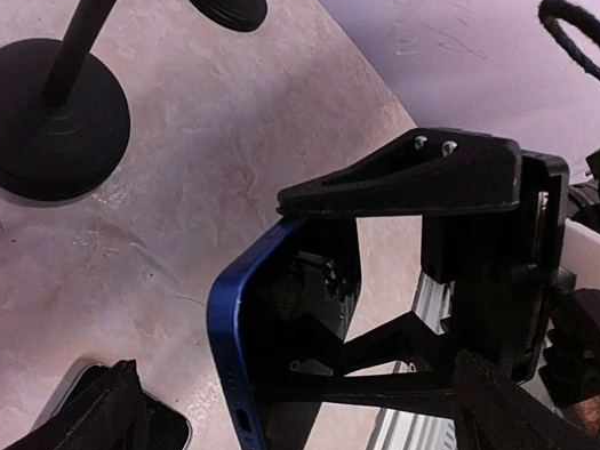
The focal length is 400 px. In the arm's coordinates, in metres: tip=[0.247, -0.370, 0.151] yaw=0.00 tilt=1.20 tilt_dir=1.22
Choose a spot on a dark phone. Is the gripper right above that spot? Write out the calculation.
Dark phone: at (169, 428)
Where the gripper would land: (283, 385)
Error right in the image ~ 0.026 m (as if seen from straight overhead; perspective puts the point's pixel left of the landing spot)
Error up in the image ~ -0.015 m
Image right, in the arm's axes = (cos(yaw), sin(yaw)) = (cos(0.00), sin(0.00)) = (1.000, 0.000)
Image up, in the arm's axes = (-sin(yaw), cos(yaw)) = (0.000, 1.000)
Move = error right * image right + error up * image up = 0.026 * (1.000, 0.000) + (-0.015) * (0.000, 1.000) = (0.026, -0.015) m
Target = tip + move = (0.247, -0.370) + (0.026, -0.015) = (0.273, -0.385) m
Length of the move = sqrt(0.026**2 + (-0.015)**2) = 0.030 m
Lined up (within 0.02 m)? 0.030 >= 0.02, so no
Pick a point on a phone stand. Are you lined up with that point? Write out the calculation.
Phone stand: at (45, 107)
Where the gripper would land: (283, 385)
Error right in the image ~ -0.087 m
Error up in the image ~ 0.142 m
Image right, in the arm's axes = (cos(yaw), sin(yaw)) = (cos(0.00), sin(0.00)) = (1.000, 0.000)
Image up, in the arm's axes = (-sin(yaw), cos(yaw)) = (0.000, 1.000)
Move = error right * image right + error up * image up = -0.087 * (1.000, 0.000) + 0.142 * (0.000, 1.000) = (-0.087, 0.142) m
Target = tip + move = (0.247, -0.370) + (-0.087, 0.142) = (0.160, -0.228) m
Length of the move = sqrt((-0.087)**2 + 0.142**2) = 0.167 m
Lined up (within 0.02 m)? 0.167 >= 0.02, so no
